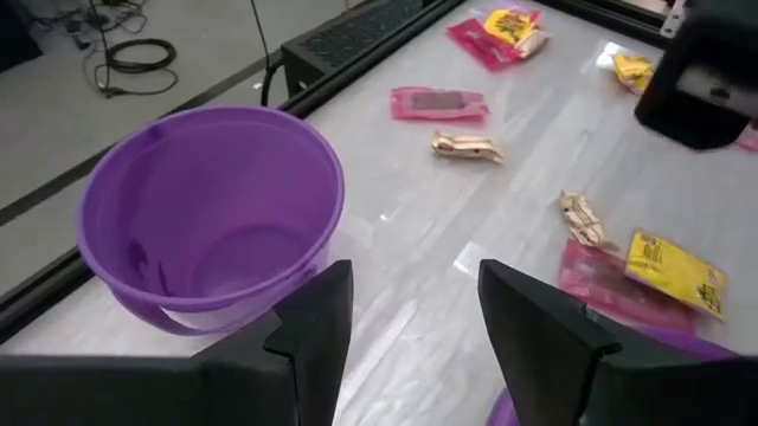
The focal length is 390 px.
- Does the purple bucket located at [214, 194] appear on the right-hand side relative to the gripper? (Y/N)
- N.
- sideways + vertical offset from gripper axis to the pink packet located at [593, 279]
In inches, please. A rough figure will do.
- 7 inches to the right; 4 inches down.
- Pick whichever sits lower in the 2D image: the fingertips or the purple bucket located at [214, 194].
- The fingertips.
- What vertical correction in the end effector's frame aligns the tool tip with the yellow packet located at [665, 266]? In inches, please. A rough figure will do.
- 4 inches down.
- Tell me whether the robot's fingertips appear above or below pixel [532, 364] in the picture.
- Above.
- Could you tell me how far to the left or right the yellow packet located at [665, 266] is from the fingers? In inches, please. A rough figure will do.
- 9 inches to the right.
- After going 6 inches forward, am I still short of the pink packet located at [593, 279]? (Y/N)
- Y.
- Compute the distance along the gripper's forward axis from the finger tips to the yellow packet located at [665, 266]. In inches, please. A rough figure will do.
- About 8 inches.
